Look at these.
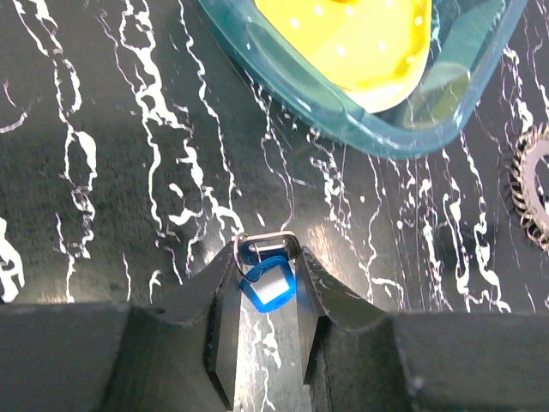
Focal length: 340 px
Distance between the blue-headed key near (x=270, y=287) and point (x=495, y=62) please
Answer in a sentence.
Taking depth into account, the blue-headed key near (x=270, y=287) and point (x=495, y=62) are 28.0 cm apart.

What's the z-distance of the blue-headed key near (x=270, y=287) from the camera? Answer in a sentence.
The camera sees the blue-headed key near (x=270, y=287) at a depth of 13.2 cm.

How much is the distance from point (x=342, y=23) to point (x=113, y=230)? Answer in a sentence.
The Euclidean distance from point (x=342, y=23) to point (x=113, y=230) measures 25.7 cm.

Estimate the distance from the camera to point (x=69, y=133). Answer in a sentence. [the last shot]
In camera coordinates, point (x=69, y=133) has a depth of 22.3 cm.

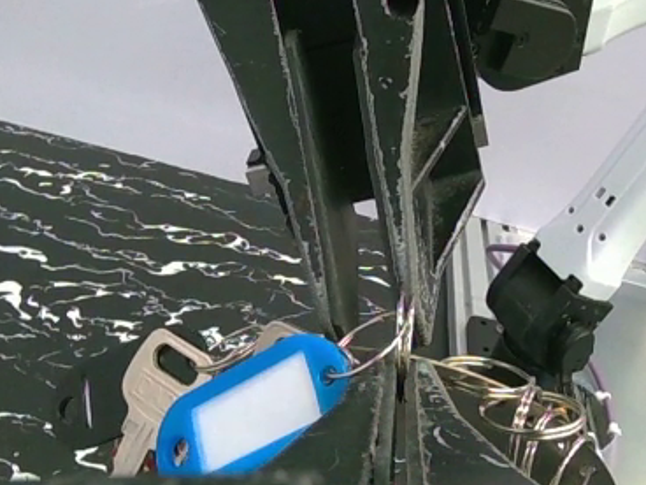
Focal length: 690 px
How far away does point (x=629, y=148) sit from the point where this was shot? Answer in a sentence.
Point (x=629, y=148) sits 48.2 cm from the camera.

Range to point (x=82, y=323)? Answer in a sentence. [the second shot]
From where the picture was taken, point (x=82, y=323) is about 57.0 cm away.

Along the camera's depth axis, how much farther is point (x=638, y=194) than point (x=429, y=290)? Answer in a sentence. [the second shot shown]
The depth of point (x=638, y=194) minus the depth of point (x=429, y=290) comes out to 31.8 cm.

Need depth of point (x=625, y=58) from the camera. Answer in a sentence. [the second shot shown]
Point (x=625, y=58) is at a depth of 74.0 cm.

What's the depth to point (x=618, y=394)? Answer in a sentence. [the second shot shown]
Measured from the camera, point (x=618, y=394) is 63.4 cm away.

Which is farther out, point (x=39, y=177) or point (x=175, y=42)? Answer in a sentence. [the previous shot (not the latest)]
Of point (x=39, y=177) and point (x=175, y=42), the more remote from the camera is point (x=175, y=42).

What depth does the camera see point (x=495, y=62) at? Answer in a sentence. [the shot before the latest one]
The image puts point (x=495, y=62) at a depth of 27.6 cm.

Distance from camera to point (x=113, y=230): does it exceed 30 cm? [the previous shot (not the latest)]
no

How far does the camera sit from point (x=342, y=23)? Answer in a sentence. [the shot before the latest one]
The depth of point (x=342, y=23) is 29.6 cm.

